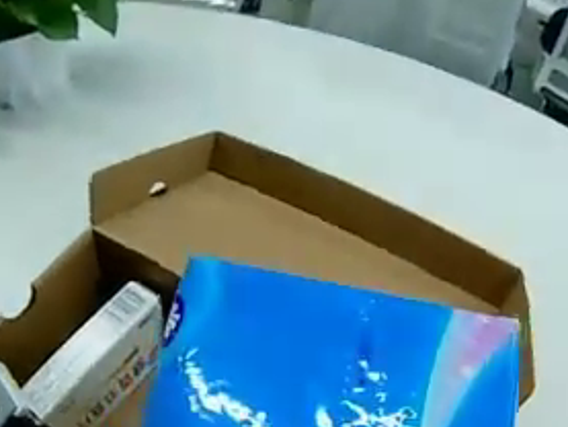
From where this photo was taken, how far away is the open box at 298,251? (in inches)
The camera is 13.2 in from the open box at 298,251.
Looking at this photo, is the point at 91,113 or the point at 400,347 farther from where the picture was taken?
The point at 91,113 lies farther out.
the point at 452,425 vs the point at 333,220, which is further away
It would be the point at 333,220.
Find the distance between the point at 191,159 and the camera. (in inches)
It's about 15.3 in away.
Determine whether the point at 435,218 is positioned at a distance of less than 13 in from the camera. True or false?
False
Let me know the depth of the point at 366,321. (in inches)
About 4.0 in.
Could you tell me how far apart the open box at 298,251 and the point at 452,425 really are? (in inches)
Somewhere around 10.0 in.
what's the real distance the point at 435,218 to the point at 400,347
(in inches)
About 16.3 in, straight-line.
